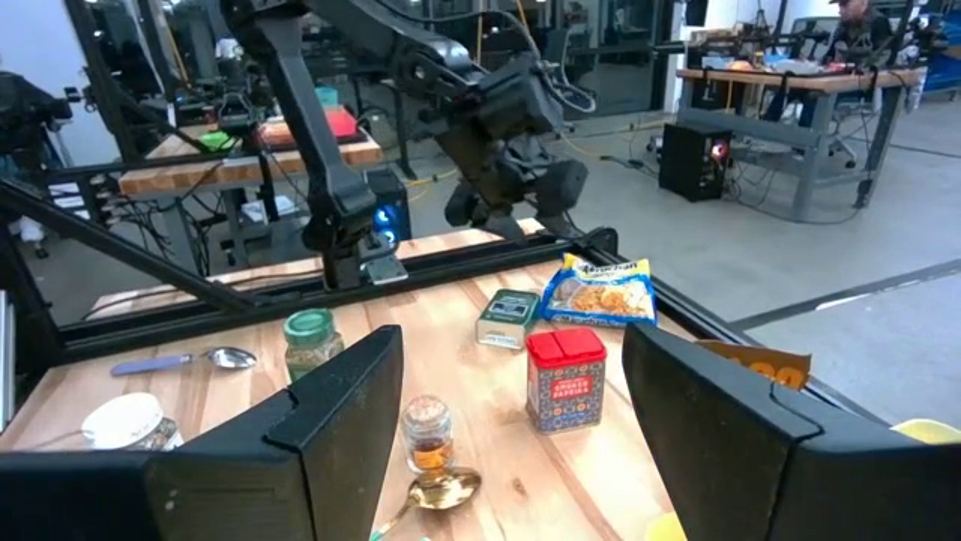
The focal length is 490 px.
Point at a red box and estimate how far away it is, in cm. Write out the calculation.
Pixel: (565, 352)
Edge pixels: (566, 329), (566, 429)
Apparent span = 429 - 329 = 100 px
Actual span ≈ 9.1 cm
Depth = focal length · actual span / apparent span = 490 · 9.1 / 100 = 44.6 cm
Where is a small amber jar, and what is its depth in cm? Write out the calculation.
Pixel: (425, 420)
Edge pixels: (422, 395), (434, 470)
Apparent span = √((434 - 422)² + (470 - 395)²) = 76 px
Actual span ≈ 6.2 cm
Depth = focal length · actual span / apparent span = 490 · 6.2 / 76 = 40.0 cm
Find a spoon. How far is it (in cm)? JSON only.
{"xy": [442, 489], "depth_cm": 38.0}
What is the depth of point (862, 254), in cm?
257.3
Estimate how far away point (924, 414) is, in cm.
157.9
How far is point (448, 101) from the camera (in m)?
0.495
